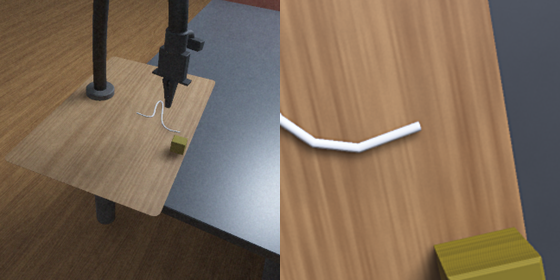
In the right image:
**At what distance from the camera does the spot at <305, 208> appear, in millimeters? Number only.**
230

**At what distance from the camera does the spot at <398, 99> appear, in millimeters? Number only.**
227

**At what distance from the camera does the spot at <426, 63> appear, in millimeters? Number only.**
226

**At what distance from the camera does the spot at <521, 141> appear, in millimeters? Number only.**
238

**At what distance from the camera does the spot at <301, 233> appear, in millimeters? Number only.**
232

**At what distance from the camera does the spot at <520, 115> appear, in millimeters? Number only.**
236

